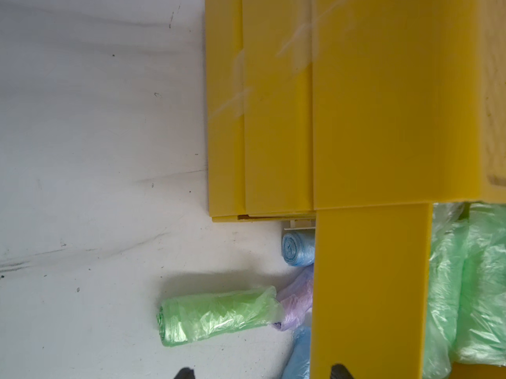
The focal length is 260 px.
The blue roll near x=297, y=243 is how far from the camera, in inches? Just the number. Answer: 11.7
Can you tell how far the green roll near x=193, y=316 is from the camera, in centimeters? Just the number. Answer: 23.3
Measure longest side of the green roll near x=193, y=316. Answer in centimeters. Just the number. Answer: 11.5
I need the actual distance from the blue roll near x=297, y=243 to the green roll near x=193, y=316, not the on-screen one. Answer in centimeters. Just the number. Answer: 13.4
